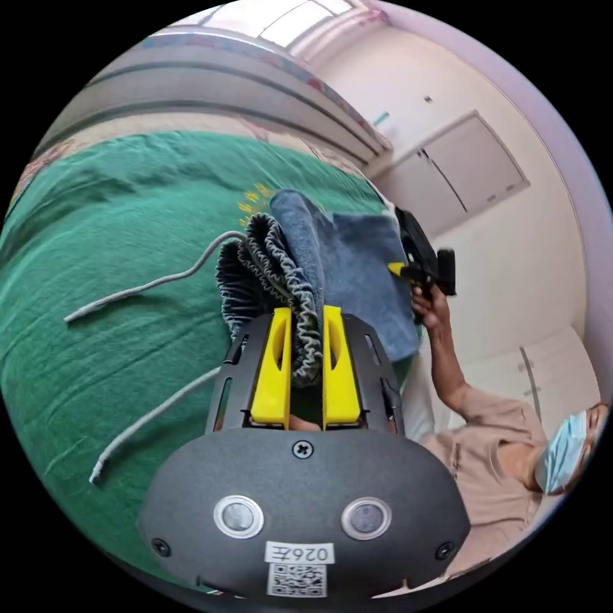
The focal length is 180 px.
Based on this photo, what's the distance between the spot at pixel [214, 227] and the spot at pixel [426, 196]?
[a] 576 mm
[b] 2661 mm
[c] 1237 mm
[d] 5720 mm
b
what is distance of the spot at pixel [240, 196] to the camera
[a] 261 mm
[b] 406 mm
a
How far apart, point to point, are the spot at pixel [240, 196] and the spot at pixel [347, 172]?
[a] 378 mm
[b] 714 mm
b
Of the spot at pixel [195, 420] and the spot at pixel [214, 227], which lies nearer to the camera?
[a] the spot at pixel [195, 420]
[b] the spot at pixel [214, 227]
a
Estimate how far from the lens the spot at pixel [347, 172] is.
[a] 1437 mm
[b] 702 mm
b
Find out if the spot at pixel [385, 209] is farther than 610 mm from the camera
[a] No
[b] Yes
b
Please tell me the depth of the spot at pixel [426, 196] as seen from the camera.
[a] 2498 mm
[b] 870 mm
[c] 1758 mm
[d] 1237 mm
c
